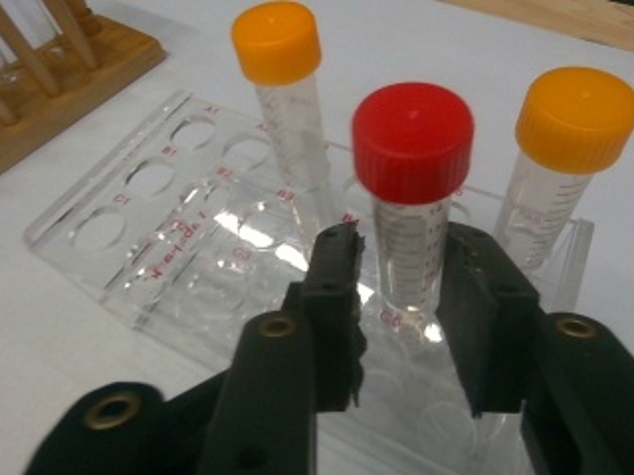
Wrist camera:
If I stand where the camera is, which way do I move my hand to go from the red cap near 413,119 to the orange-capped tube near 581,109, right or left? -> right
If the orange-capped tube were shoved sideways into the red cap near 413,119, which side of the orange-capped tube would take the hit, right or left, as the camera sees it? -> left
